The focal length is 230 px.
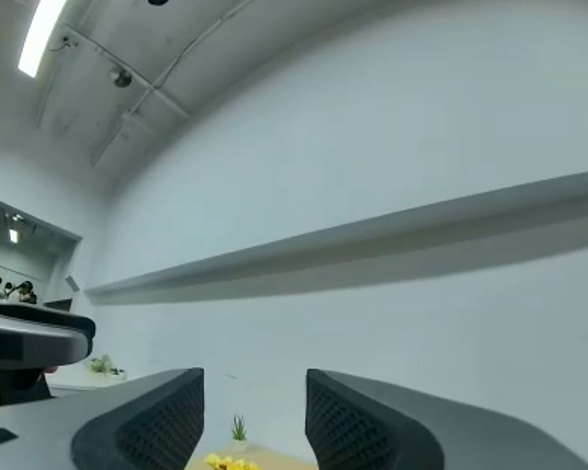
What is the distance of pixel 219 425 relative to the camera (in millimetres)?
733

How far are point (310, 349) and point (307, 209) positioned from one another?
484 millimetres

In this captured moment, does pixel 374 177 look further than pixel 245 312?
No

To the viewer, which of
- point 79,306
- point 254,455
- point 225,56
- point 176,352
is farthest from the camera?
point 79,306

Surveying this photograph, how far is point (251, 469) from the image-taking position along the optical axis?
285 mm

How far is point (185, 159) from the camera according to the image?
1588 mm

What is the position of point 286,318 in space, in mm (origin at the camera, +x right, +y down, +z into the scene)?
(-23, 311, 825)

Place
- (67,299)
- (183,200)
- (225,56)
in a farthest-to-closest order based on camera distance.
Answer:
(67,299) > (225,56) > (183,200)

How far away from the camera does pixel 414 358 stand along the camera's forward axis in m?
0.581

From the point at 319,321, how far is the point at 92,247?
3030 millimetres

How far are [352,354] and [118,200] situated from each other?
9.871 feet

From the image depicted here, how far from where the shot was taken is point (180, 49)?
1.608 meters

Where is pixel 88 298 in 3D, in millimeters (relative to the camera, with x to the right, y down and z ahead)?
(-2418, 720, 1992)

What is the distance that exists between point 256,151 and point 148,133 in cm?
184.0

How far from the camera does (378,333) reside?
0.661 metres

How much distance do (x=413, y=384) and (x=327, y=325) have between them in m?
0.322

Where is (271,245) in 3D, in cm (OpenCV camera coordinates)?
(-8.2, 3.8, 84.0)

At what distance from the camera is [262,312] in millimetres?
885

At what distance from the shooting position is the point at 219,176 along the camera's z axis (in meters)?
1.199

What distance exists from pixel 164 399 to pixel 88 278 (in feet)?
9.827

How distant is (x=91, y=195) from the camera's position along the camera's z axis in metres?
2.394

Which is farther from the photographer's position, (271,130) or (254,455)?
(271,130)

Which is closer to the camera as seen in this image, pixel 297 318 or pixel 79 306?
pixel 297 318
